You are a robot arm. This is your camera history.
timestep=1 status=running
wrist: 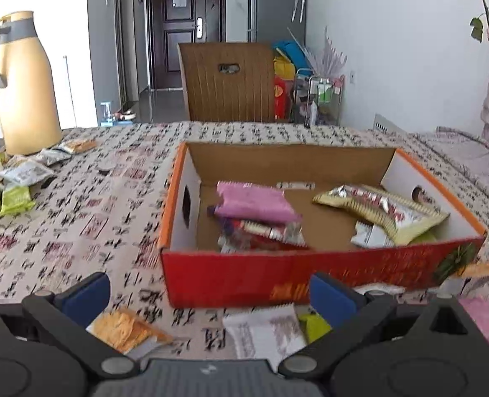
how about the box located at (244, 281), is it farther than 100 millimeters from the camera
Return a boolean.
True
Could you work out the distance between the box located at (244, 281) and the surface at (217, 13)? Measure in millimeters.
4770 millimeters.
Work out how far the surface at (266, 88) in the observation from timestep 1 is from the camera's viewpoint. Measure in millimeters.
1234 millimeters.
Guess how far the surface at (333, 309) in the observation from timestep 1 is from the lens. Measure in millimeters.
113 millimeters.
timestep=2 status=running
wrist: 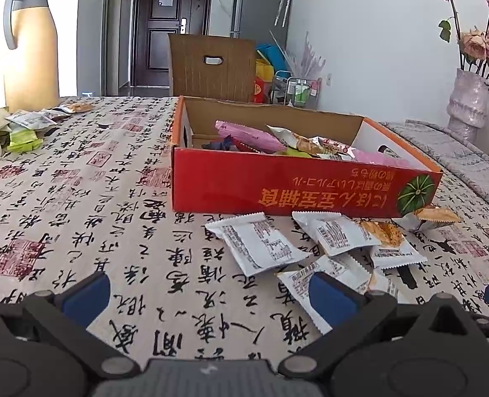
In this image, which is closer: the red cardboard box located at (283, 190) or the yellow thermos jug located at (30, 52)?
The red cardboard box.
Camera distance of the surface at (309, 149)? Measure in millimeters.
430 millimeters.
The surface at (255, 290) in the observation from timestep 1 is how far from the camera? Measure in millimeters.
249 millimeters.
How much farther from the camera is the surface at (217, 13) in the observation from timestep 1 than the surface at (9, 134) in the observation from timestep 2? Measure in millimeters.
3670 millimeters.
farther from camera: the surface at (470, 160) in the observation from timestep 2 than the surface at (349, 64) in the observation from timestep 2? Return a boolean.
False
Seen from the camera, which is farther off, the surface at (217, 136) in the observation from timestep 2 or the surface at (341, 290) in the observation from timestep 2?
The surface at (217, 136) in the observation from timestep 2.
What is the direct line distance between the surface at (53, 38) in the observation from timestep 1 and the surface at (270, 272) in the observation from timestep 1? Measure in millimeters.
2911 millimeters.
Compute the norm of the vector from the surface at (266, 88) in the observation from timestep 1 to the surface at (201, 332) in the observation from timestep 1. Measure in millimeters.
1151 millimeters.
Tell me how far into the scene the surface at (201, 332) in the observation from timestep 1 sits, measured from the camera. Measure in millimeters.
240 millimeters.
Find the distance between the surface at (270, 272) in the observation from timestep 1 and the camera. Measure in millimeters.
237 millimeters.
